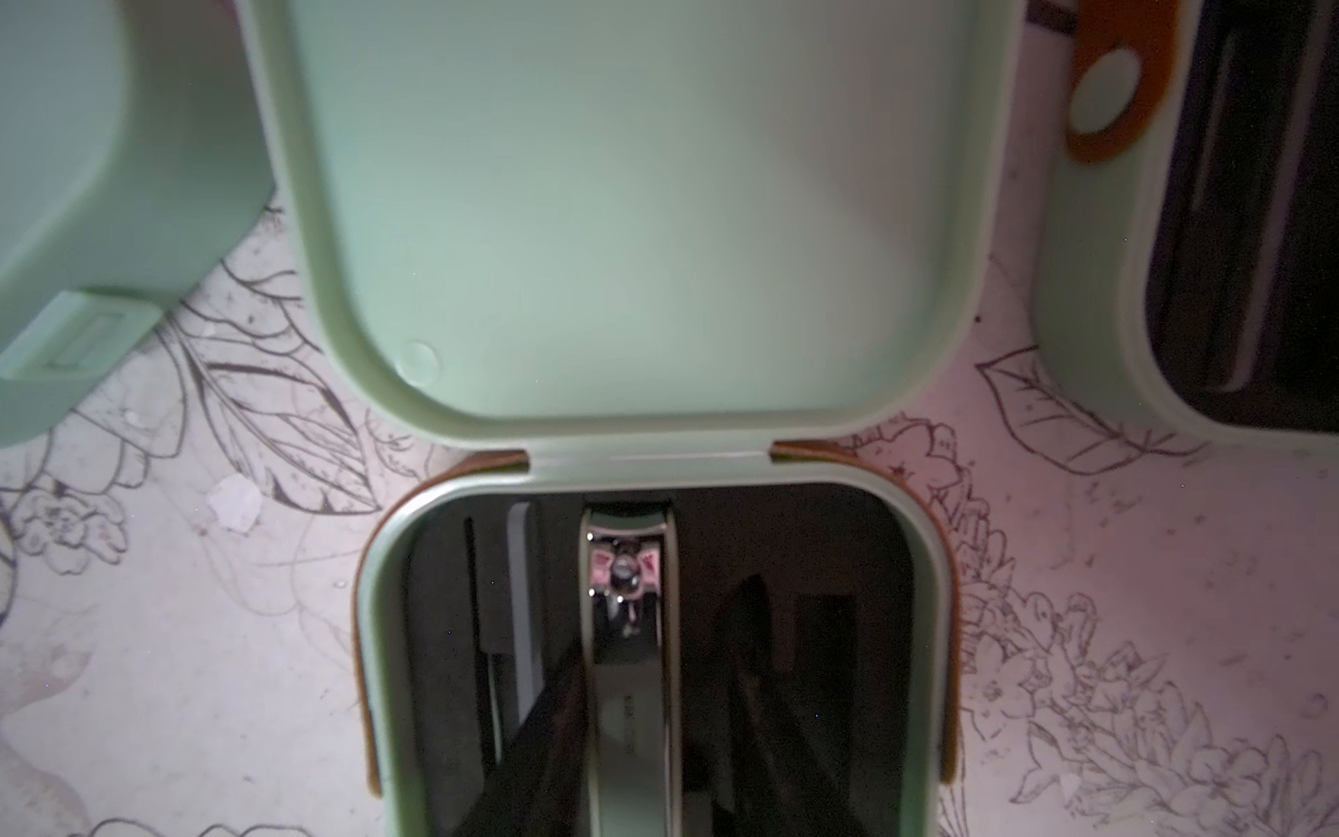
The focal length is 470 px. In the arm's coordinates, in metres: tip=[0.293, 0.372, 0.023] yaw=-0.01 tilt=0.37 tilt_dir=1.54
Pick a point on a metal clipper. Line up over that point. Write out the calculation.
Metal clipper: pixel (629, 688)
Going straight down, the gripper lands at: (662, 677)
Error right in the image ≈ -0.006 m
Error up in the image ≈ 0.003 m
Image right, in the arm's axes = (cos(yaw), sin(yaw)) = (cos(-0.01), sin(-0.01)) = (1.000, -0.010)
Image up, in the arm's axes = (-sin(yaw), cos(yaw)) = (0.010, 1.000)
Move = error right · image right + error up · image up = -0.006 · (1.000, -0.010) + 0.003 · (0.010, 1.000) = (-0.006, 0.003) m
New position = tip + move = (0.293, 0.372) + (-0.006, 0.003) = (0.287, 0.375) m
Distance to move = √((-0.006)² + 0.003²) = 0.007 m
Lined up already (within 0.02 m)? 0.007 < 0.02, so yes
